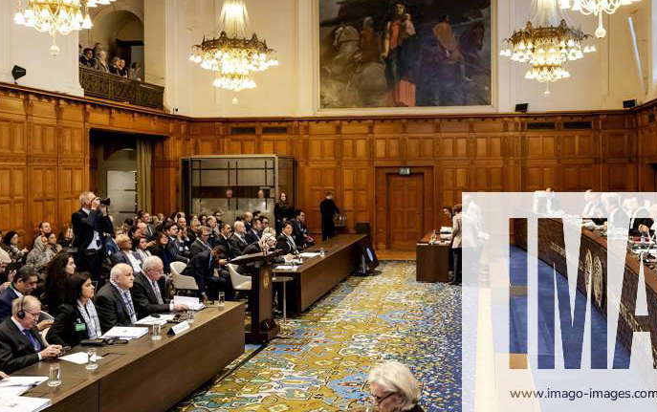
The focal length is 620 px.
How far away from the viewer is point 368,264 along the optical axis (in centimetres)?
1329

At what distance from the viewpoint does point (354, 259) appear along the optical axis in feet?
43.0

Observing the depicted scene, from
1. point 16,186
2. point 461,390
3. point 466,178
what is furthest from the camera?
point 466,178

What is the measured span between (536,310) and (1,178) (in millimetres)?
8762

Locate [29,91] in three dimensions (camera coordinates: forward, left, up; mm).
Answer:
(11118, 5251, 2031)

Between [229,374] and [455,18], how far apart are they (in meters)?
12.7

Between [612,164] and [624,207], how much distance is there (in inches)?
127

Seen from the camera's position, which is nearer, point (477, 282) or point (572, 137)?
point (477, 282)

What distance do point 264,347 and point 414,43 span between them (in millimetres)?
11251

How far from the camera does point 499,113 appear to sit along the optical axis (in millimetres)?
16205

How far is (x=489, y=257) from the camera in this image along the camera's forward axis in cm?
1210

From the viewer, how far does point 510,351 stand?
6.15 m

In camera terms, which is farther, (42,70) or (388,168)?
(388,168)

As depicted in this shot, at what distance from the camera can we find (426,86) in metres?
16.7

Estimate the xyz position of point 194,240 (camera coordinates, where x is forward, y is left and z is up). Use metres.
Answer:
(10.82, 2.28, -0.58)

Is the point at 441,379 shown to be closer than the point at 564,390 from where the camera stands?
No

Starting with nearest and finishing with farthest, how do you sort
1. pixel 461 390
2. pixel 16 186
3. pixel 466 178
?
pixel 461 390, pixel 16 186, pixel 466 178

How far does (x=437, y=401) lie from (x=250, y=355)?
100 inches

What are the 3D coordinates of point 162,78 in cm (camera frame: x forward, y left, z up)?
(1622, 432, 332)

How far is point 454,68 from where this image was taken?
16481 millimetres

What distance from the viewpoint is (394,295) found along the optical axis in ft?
35.4

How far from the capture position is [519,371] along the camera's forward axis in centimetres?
528

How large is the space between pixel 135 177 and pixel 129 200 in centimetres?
66
